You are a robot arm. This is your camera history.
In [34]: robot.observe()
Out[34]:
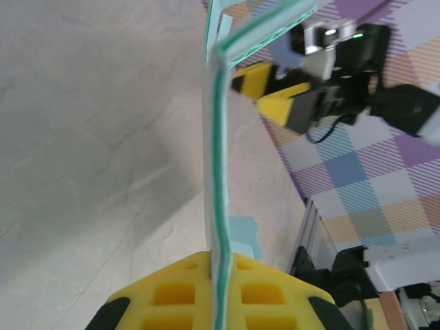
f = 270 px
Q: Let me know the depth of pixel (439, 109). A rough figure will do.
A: about 33 centimetres
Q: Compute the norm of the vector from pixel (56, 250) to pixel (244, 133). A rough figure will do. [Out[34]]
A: about 44 centimetres
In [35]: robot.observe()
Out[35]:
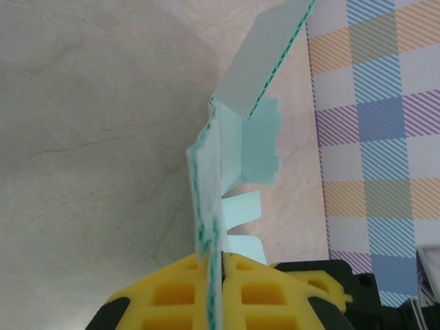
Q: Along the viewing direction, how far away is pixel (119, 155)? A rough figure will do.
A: about 19 centimetres
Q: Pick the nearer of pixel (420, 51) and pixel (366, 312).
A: pixel (366, 312)
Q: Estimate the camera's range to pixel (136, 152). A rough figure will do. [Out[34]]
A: about 34 centimetres
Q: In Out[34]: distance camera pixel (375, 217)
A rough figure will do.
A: about 75 centimetres
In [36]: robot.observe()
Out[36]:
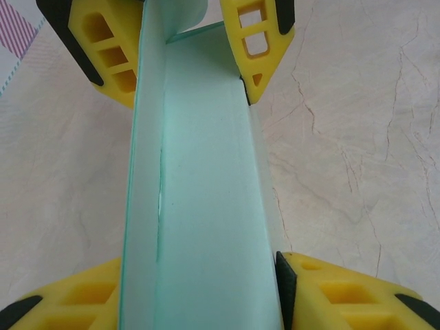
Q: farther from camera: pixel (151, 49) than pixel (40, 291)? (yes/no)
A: yes
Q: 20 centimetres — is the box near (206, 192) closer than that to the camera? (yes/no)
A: yes
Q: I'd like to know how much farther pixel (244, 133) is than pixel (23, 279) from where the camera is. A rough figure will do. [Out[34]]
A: about 39 centimetres
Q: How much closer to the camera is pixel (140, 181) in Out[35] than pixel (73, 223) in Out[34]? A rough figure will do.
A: 4 centimetres
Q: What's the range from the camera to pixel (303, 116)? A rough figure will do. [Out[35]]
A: about 54 centimetres
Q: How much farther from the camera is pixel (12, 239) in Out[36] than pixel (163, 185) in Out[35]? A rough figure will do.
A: 5 centimetres
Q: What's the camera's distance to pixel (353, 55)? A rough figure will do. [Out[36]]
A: about 23 centimetres
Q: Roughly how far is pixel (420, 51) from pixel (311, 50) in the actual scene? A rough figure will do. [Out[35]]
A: about 22 centimetres
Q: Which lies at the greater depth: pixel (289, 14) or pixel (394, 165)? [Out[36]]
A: pixel (394, 165)
